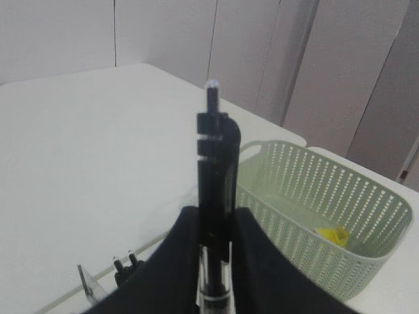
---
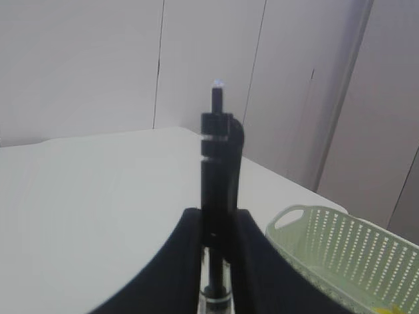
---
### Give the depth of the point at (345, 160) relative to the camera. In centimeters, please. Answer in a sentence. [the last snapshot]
The camera is separated from the point at (345, 160) by 165.3 centimeters.

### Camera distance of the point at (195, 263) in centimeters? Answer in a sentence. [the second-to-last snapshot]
From the look of it, the point at (195, 263) is 9.8 centimeters from the camera.

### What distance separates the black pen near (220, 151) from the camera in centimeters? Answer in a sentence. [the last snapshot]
The camera is separated from the black pen near (220, 151) by 11.0 centimeters.

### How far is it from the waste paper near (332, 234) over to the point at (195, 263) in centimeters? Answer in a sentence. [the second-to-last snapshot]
The waste paper near (332, 234) and the point at (195, 263) sit about 35.8 centimeters from each other.

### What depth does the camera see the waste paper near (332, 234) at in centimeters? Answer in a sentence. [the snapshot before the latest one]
The picture puts the waste paper near (332, 234) at a depth of 40.9 centimeters.

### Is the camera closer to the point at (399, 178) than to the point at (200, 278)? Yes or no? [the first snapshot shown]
No.

